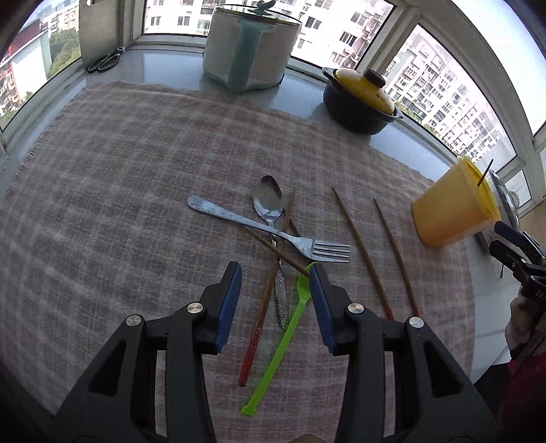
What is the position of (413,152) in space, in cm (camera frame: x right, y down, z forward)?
(37.9, -17.0, 46.0)

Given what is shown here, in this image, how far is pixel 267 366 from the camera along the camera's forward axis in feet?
0.52

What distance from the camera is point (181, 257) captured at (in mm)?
183

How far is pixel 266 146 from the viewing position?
281mm

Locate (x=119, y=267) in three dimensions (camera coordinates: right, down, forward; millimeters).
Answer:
(-146, 49, 157)

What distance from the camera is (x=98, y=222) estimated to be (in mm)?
165

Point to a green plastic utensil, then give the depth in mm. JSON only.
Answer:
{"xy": [283, 347], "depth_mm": 167}

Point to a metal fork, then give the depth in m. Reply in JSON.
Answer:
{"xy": [273, 231], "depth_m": 0.221}

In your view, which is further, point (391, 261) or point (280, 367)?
point (391, 261)

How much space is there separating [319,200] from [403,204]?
18.3 centimetres

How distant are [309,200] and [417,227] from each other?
0.707ft

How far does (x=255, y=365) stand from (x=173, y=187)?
0.20 metres

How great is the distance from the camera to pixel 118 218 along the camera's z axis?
0.17 m

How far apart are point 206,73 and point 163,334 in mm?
424

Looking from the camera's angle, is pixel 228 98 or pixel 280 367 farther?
pixel 228 98

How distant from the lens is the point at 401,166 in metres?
0.39

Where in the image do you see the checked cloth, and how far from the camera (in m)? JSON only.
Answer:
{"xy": [119, 170], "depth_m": 0.197}

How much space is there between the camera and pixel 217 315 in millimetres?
75

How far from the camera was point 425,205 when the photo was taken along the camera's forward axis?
0.29m

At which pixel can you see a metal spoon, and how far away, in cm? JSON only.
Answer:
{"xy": [269, 201], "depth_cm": 23.8}

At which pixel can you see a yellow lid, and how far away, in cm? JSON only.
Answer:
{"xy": [361, 88], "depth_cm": 31.0}

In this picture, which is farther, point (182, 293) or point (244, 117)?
point (244, 117)
